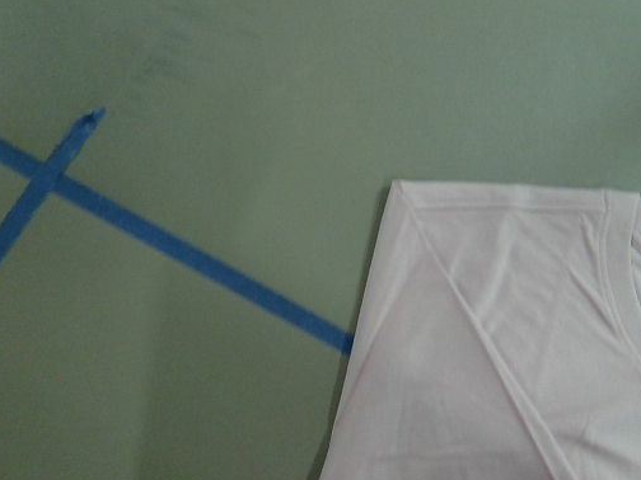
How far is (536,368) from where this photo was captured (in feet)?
0.983

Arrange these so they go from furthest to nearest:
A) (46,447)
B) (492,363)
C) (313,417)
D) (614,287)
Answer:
1. (614,287)
2. (492,363)
3. (313,417)
4. (46,447)

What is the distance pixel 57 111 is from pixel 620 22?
0.336 metres

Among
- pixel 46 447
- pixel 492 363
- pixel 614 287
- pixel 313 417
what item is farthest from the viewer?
pixel 614 287

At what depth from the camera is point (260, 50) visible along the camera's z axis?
306mm

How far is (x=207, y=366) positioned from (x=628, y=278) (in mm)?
232

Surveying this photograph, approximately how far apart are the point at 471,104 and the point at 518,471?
19.3cm

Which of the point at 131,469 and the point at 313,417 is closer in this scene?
the point at 131,469

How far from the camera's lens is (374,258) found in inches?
11.60

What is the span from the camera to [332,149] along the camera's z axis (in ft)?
0.994

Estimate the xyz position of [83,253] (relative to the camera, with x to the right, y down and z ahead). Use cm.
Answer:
(-10.5, 0.6, 26.4)

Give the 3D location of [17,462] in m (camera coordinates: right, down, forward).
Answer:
(-0.121, 0.089, 0.240)

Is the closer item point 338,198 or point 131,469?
point 131,469

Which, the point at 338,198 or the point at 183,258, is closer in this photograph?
the point at 183,258

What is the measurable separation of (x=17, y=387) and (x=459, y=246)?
0.213 meters

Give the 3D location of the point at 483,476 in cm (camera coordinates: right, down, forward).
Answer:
(7.7, 11.2, 28.1)

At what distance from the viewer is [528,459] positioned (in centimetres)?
28.8

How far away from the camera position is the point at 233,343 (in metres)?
0.270

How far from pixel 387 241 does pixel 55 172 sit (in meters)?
0.159

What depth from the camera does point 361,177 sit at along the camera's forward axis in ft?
0.995

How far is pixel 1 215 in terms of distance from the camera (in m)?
0.260

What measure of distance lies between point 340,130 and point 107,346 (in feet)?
0.500

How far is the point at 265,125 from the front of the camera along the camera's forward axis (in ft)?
0.975
